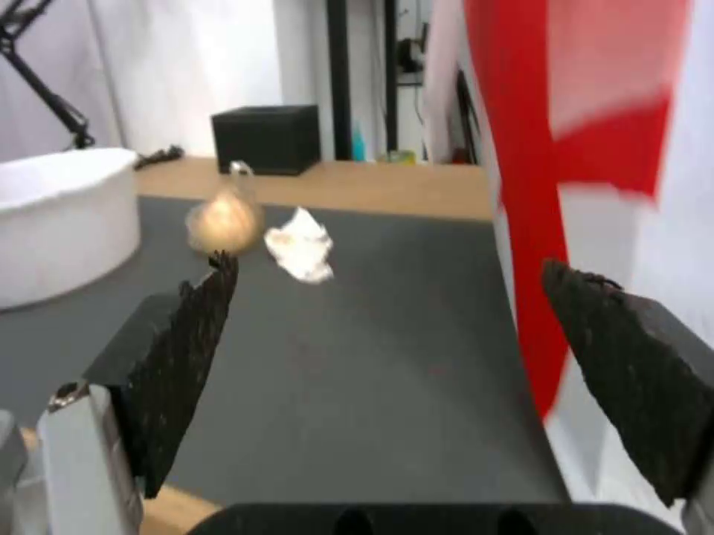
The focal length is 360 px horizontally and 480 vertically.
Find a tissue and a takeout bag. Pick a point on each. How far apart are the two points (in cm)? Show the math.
Tissue: at (300, 246), depth ≈ 44.4 cm
Takeout bag: at (596, 149), depth ≈ 14.7 cm
Difference across the image ≈ 16.9 cm
Depth difference = 44.4 - 14.7 = 29.7 cm
Straight-line distance = √(difference across the image² + depth difference²) = √(16.9² + 29.7²) = 34.2 cm
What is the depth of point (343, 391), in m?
0.285
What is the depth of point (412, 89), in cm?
186.6
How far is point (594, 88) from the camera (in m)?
0.140
